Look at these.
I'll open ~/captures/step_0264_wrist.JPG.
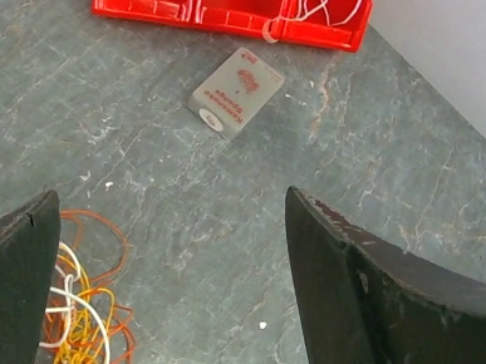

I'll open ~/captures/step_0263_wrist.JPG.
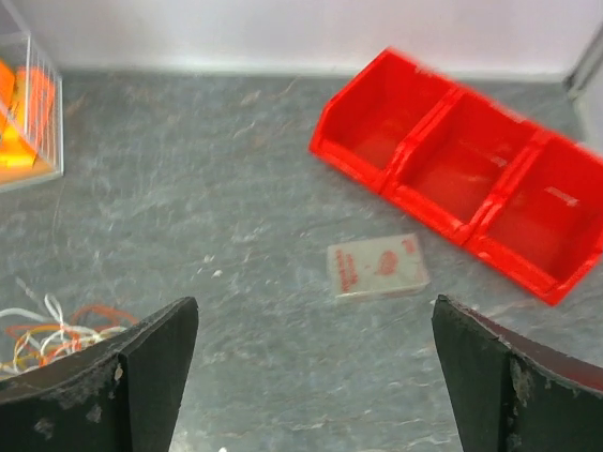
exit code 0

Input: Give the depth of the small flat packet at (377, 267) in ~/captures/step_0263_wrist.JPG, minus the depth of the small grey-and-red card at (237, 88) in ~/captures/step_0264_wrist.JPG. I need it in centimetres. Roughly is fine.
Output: -8cm
